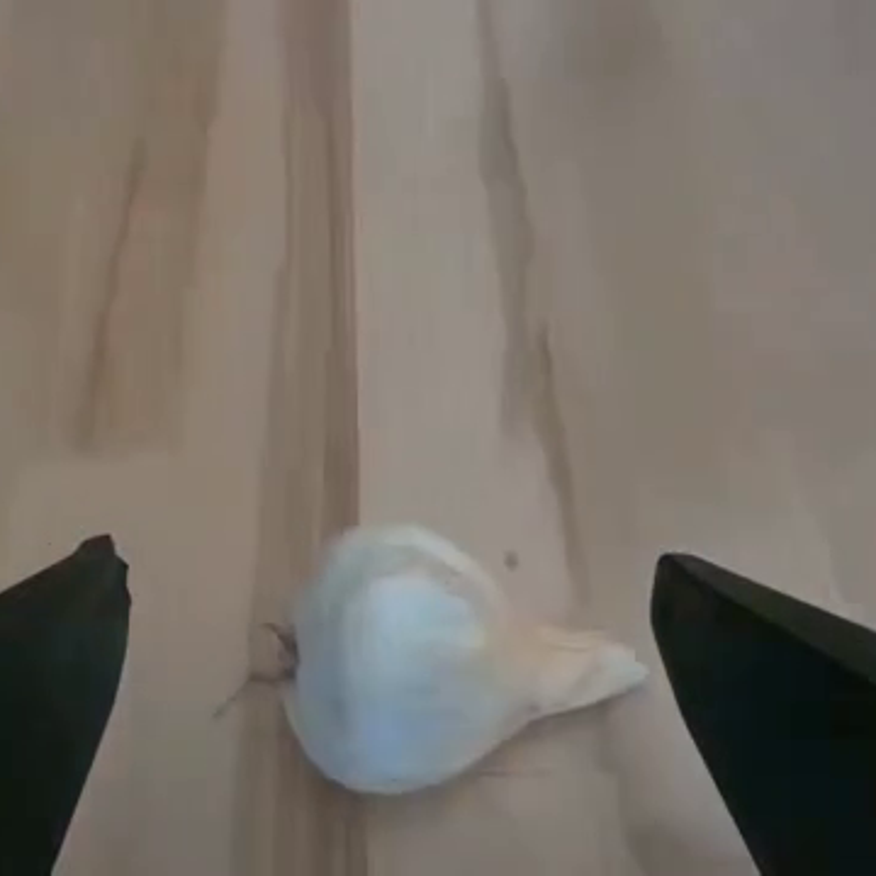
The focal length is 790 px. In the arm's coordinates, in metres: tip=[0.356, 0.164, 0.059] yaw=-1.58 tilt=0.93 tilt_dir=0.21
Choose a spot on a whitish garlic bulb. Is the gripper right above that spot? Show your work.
Whitish garlic bulb: pixel (412, 658)
Where the gripper would land: (437, 637)
Offset right in the image ≈ -0.004 m
Offset up in the image ≈ -0.003 m
Image right, in the arm's axes = (cos(yaw), sin(yaw)) = (cos(-1.58), sin(-1.58)) = (-0.009, -1.000)
Image up, in the arm's axes = (-sin(yaw), cos(yaw)) = (1.000, -0.009)
Move = offset right × image right + offset up × image up = -0.004 × (-0.009, -1.000) + (-0.003) × (1.000, -0.009) = (-0.003, 0.004) m
Goal = tip + move = (0.356, 0.164) + (-0.003, 0.004) = (0.353, 0.168) m
Length of the move = √((-0.003)² + 0.004²) = 0.005 m
Lined up (within 0.02 m)? 0.005 < 0.02, so yes
